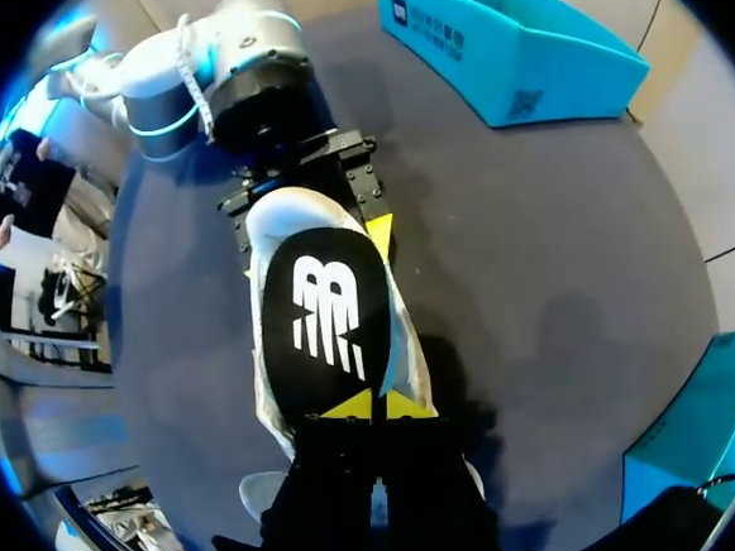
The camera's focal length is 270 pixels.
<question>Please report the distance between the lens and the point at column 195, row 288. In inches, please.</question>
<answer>~10.2 in</answer>
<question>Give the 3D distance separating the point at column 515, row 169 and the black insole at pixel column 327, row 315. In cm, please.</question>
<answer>~24.9 cm</answer>
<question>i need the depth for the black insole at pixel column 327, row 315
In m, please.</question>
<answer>~0.110 m</answer>
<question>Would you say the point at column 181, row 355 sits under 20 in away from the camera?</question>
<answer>yes</answer>
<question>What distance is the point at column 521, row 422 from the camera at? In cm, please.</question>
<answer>~17.5 cm</answer>
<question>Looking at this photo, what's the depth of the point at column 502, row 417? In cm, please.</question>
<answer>~18.0 cm</answer>
